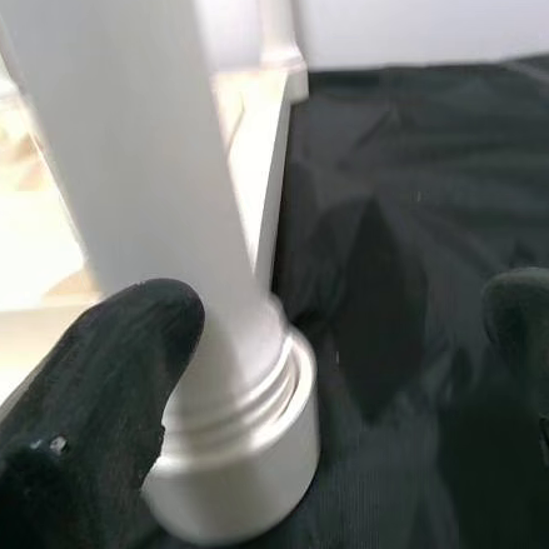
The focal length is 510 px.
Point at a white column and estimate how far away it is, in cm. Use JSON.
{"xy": [280, 51], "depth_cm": 52.7}
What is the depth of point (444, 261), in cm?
25.2
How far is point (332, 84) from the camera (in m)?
0.563
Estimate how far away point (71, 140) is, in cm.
9.7
